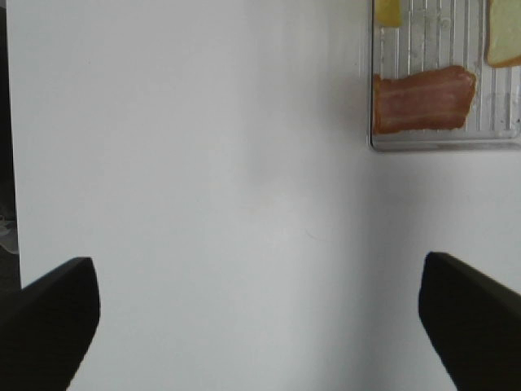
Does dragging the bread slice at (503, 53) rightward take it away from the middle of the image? Yes
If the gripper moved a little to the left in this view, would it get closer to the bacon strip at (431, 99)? No
